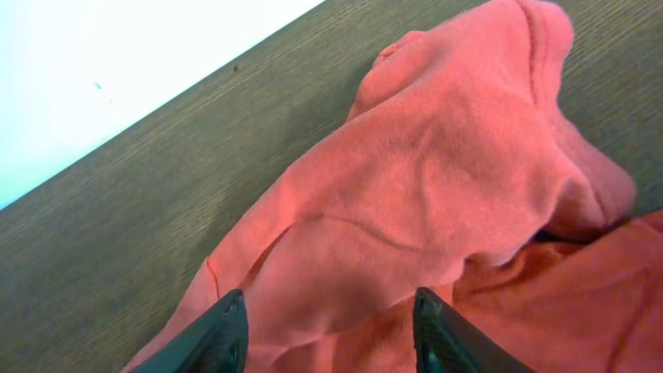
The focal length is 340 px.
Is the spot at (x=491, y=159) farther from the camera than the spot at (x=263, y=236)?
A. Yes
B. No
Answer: B
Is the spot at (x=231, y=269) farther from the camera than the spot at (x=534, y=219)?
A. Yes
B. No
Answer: A
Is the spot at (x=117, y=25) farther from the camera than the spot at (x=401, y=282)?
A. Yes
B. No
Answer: A
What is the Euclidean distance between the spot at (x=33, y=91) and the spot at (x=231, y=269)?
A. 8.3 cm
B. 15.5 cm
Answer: B
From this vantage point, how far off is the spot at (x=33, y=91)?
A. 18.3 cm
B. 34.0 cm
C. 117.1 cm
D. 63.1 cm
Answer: A
